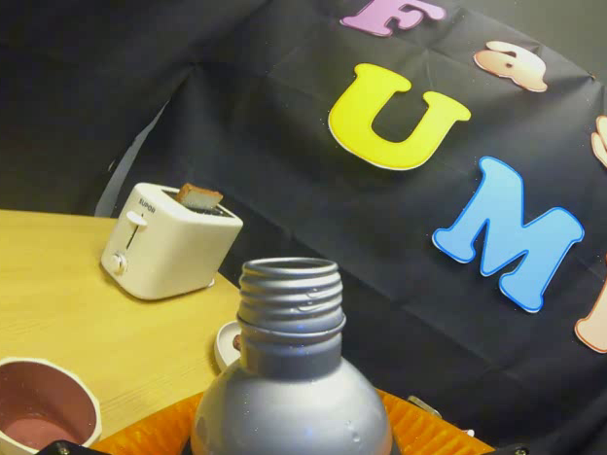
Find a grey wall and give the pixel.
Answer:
(592, 14)

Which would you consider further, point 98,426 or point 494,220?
point 494,220

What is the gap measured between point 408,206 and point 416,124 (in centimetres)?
23.6

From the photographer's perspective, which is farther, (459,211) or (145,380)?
(459,211)

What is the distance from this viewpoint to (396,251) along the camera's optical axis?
26.40 inches

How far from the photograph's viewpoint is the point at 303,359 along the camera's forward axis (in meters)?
0.078

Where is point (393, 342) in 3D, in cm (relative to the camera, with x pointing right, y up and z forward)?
(20.3, -28.5, 64.1)

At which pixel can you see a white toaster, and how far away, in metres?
(169, 242), 0.414 metres

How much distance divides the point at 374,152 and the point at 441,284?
371 mm

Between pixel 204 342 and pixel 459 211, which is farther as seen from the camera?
pixel 459 211

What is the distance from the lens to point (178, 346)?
1.185ft

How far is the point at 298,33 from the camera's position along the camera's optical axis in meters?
0.824

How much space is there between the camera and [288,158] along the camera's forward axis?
0.767m

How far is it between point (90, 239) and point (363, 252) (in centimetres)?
58.2

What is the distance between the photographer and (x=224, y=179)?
80.7 centimetres

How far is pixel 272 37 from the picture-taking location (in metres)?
0.845

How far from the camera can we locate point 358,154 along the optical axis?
723mm

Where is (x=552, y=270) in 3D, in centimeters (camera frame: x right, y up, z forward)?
(58.0, -8.8, 56.9)

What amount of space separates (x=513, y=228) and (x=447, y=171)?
0.210 m
